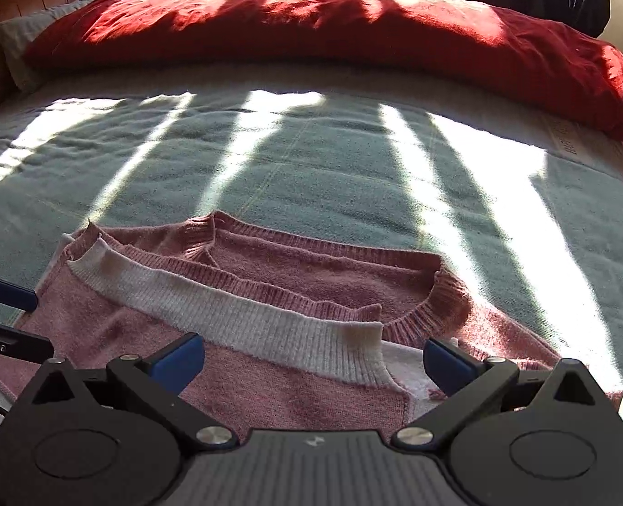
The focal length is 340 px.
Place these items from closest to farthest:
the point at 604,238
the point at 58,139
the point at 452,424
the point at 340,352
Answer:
the point at 452,424, the point at 340,352, the point at 604,238, the point at 58,139

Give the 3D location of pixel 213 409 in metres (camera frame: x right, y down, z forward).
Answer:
(-0.055, 0.087, 0.169)

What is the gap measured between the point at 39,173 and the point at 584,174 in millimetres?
816

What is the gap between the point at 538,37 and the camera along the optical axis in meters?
0.47

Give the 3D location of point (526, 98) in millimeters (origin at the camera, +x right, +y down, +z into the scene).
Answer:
(393, -285, 484)

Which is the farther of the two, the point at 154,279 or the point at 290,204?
the point at 290,204

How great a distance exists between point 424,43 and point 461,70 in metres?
0.08

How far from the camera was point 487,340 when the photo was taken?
20.6 centimetres

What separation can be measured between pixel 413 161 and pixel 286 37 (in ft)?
1.28

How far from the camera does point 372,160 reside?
1.169 feet

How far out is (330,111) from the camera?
0.44 m

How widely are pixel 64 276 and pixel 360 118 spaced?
1.272 feet

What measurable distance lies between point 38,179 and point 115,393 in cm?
49.1

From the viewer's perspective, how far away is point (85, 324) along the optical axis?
0.706 ft

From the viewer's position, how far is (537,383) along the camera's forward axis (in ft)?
0.24

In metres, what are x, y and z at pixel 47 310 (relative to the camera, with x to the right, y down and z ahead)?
(-0.220, 0.047, 0.217)

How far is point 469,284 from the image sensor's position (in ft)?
0.82

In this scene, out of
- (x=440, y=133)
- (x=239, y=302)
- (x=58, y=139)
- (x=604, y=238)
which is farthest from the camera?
(x=58, y=139)

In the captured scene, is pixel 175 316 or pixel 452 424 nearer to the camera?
pixel 452 424

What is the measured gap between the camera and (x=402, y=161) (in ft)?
1.17

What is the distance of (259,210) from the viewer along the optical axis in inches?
11.94

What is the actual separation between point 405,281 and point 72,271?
276 millimetres

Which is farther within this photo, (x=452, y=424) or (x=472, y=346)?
(x=472, y=346)
